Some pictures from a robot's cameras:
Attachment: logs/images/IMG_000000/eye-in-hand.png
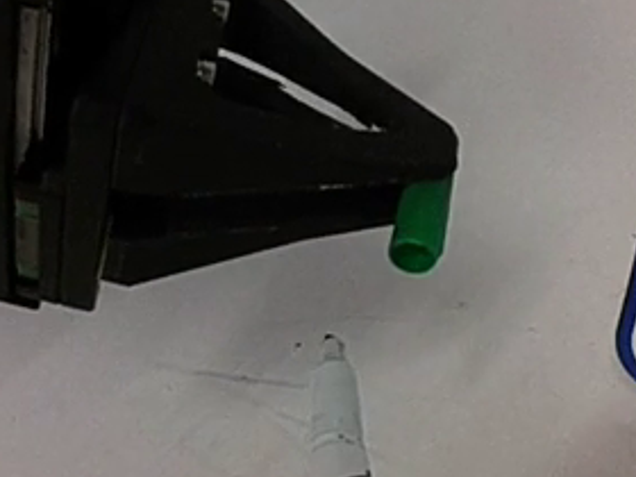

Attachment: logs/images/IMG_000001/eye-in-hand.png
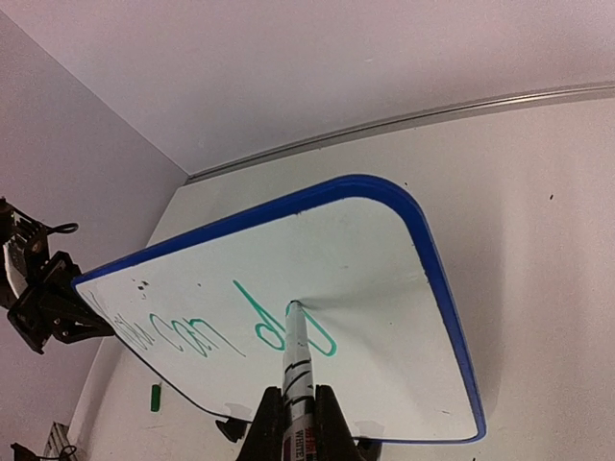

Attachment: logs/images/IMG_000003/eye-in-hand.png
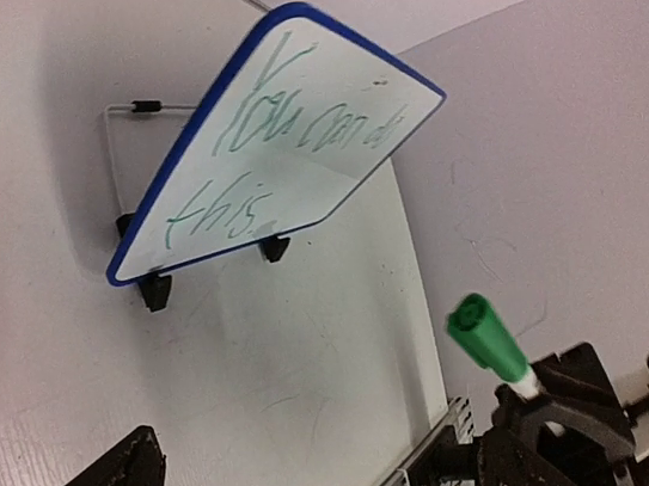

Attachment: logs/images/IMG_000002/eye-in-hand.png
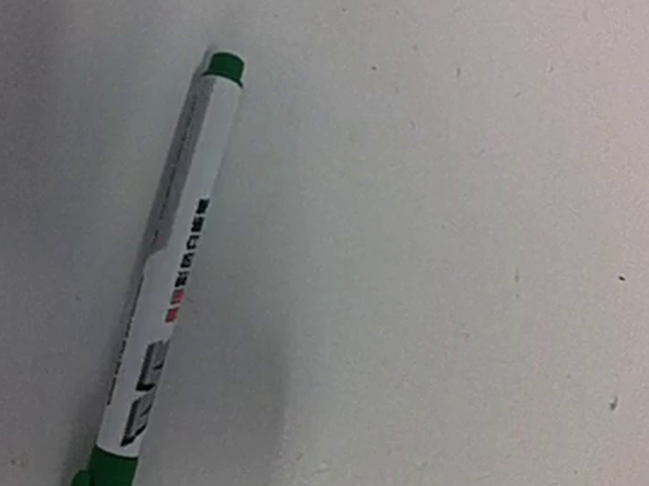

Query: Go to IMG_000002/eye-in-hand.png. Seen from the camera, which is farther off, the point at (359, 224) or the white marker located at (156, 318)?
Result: The point at (359, 224).
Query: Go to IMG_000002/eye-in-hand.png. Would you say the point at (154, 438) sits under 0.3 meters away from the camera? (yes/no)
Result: Yes.
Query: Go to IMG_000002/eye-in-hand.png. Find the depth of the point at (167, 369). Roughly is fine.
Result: Approx. 0.14 meters.
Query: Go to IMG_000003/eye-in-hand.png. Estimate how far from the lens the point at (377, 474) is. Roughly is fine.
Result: Approx. 0.47 meters.
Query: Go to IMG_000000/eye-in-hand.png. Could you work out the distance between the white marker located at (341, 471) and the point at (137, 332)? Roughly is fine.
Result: Approx. 0.25 meters.
